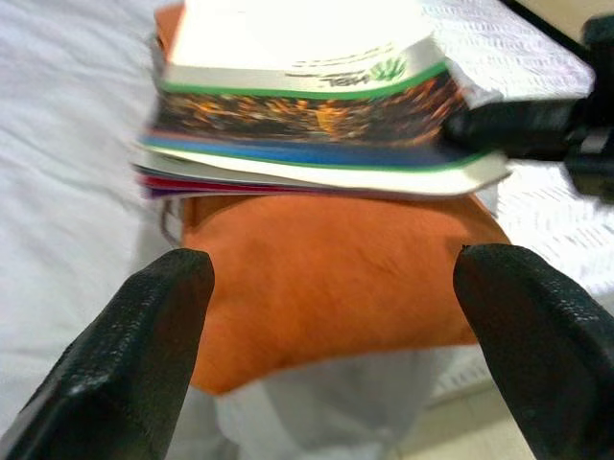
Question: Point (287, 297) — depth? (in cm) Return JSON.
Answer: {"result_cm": 17.7}

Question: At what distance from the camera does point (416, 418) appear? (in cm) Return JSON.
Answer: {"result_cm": 32.3}

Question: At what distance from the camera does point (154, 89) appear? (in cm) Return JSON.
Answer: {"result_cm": 45.9}

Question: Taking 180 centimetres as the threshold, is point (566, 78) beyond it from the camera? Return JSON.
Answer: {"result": false}

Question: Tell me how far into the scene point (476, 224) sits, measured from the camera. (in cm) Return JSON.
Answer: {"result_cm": 22.3}

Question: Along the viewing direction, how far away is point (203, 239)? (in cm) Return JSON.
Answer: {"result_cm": 19.6}

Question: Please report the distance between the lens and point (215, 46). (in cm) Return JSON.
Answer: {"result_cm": 29.8}

